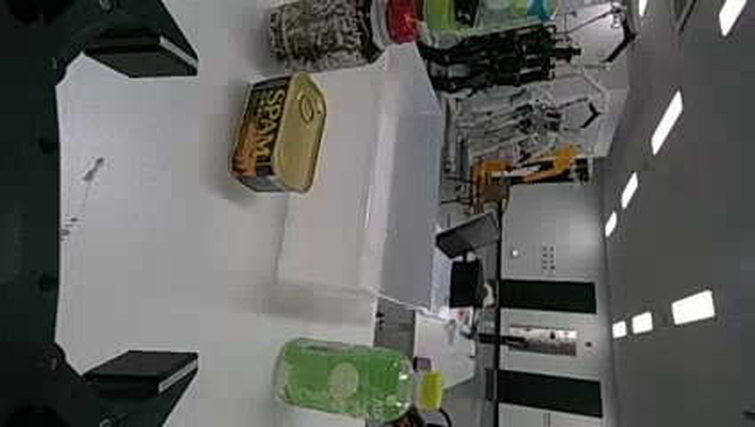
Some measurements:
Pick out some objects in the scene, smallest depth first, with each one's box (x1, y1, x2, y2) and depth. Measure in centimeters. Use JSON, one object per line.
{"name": "spam can", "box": [230, 73, 326, 192], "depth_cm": 30.2}
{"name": "green plastic bottle", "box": [272, 338, 443, 422], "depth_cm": 33.4}
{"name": "jar with red lid", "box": [269, 0, 418, 73], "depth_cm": 34.3}
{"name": "white rectangular bin", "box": [278, 44, 443, 308], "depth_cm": 35.6}
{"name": "black computer monitor", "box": [436, 212, 500, 258], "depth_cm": 137.1}

